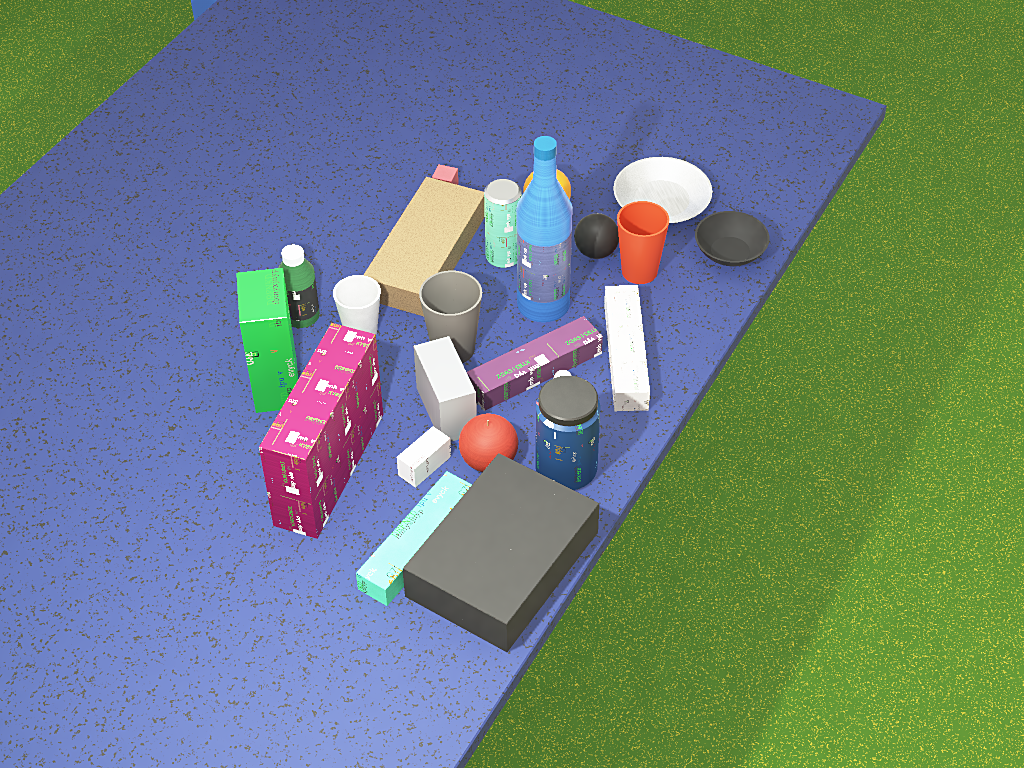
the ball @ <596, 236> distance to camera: 2.5 metres
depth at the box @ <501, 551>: 2.1 metres
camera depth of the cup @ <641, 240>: 2.4 metres
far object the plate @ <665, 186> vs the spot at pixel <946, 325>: the spot at pixel <946, 325>
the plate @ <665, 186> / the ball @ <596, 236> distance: 0.2 metres
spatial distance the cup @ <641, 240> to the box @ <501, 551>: 0.5 metres
